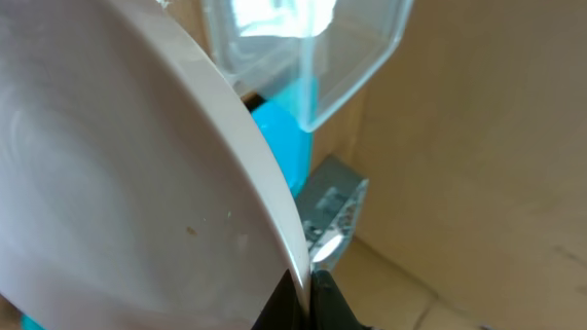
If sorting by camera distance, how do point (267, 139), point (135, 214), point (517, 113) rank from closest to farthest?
1. point (135, 214)
2. point (267, 139)
3. point (517, 113)

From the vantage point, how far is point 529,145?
1.893ft

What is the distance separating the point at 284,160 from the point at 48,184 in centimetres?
44.7

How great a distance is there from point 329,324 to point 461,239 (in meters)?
0.95

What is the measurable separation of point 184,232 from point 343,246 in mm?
1038

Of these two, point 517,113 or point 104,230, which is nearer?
point 104,230

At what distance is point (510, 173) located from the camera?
0.64m

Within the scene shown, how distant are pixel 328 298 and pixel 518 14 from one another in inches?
21.99

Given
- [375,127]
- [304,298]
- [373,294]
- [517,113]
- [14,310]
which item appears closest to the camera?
[304,298]

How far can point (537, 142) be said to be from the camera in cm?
56.4

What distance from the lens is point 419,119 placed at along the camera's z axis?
70.9cm

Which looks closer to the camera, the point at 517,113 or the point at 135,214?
the point at 135,214

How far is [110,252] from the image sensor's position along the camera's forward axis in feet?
0.42

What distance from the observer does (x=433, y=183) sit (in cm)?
81.0

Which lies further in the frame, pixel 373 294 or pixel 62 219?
pixel 373 294

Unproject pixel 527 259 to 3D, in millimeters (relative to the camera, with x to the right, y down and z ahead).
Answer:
(557, 225, 761)

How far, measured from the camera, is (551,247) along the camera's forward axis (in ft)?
2.27

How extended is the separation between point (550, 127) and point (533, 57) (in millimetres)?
131

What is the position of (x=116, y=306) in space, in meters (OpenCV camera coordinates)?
(-0.073, 0.059, 0.141)

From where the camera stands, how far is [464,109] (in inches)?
24.36

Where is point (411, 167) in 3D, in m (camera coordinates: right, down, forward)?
(0.297, 0.005, 0.825)

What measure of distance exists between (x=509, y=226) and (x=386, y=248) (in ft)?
1.63

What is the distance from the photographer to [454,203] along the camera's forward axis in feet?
2.64
